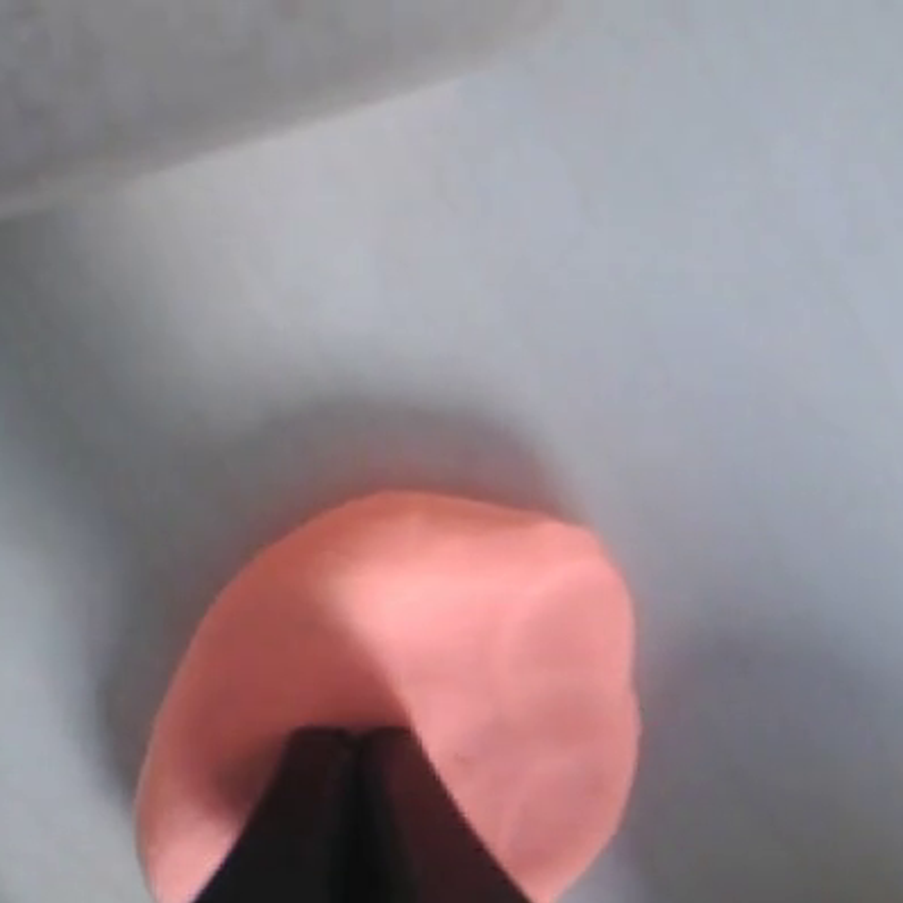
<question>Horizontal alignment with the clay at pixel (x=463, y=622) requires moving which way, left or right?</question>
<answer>Right, as far as I can tell.</answer>
